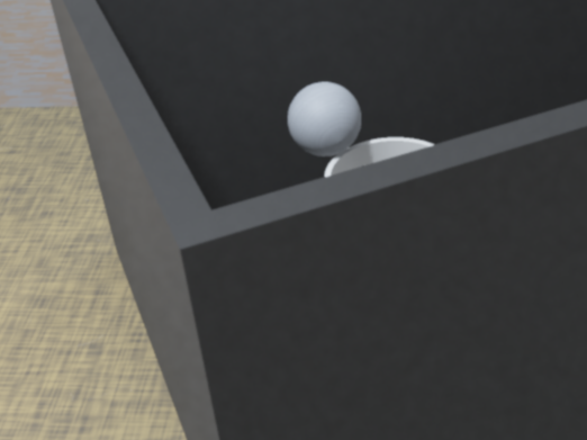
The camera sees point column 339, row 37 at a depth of 22.3 in.
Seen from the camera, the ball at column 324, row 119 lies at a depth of 19.1 in.
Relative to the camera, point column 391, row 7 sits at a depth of 22.3 in.
